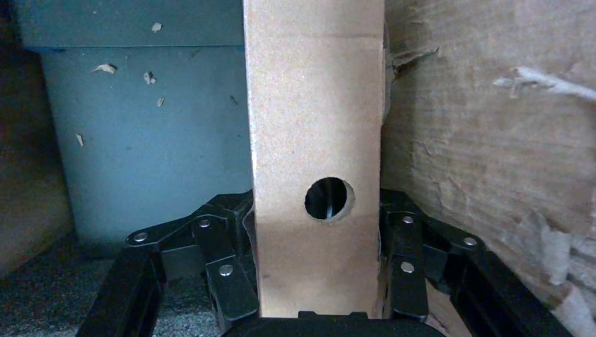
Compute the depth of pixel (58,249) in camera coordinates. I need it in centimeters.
26 cm.
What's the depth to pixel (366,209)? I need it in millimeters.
121 mm.
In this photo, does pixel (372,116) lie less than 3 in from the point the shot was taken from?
No.
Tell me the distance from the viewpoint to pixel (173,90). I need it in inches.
10 in.
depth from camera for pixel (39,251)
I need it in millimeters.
248 mm.
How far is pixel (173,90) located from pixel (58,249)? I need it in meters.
0.17 m.
